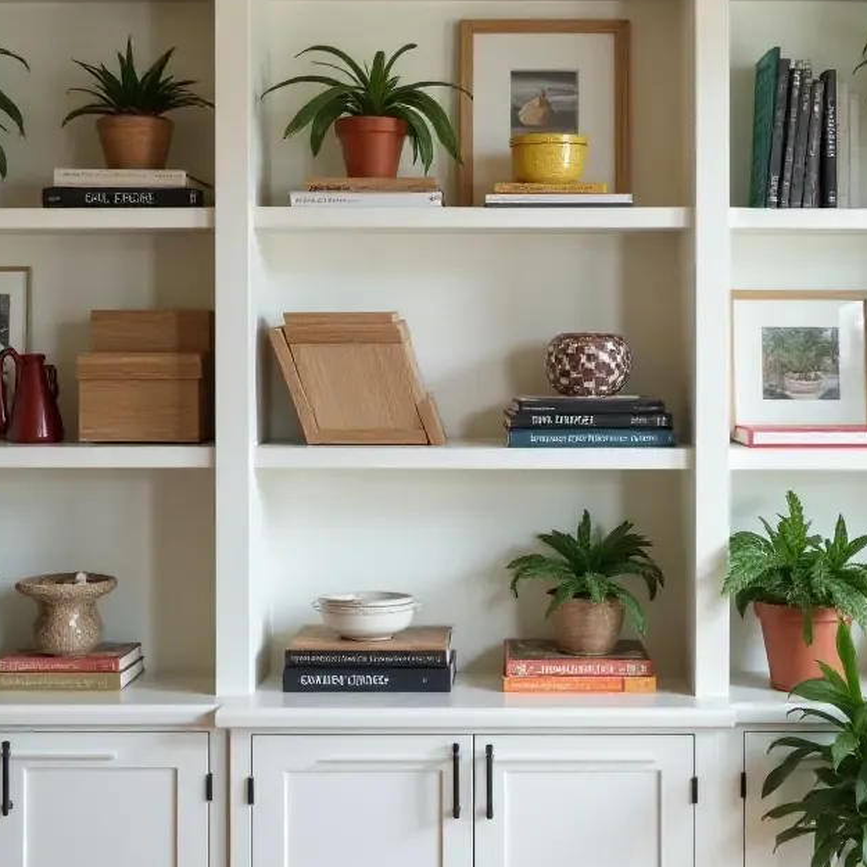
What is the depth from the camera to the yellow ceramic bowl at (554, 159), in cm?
308.8
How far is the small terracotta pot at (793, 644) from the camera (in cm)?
304.1
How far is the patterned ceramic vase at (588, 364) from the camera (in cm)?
310.9
